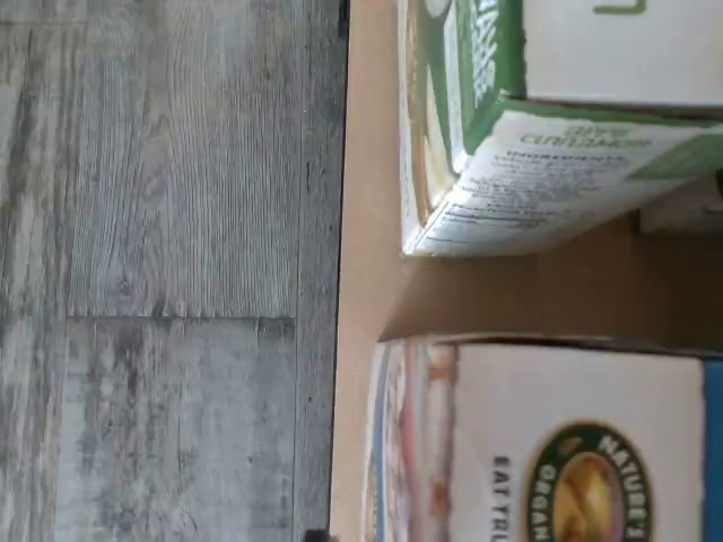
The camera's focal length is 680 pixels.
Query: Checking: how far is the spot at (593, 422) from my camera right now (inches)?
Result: 4.5 in
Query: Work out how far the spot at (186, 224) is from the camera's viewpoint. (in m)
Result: 0.403 m
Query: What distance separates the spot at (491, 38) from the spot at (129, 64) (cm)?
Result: 34.6 cm
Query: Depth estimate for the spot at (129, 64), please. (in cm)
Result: 41.4 cm
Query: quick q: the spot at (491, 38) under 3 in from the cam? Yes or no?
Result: No
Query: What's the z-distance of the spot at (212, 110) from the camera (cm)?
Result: 41.1 cm
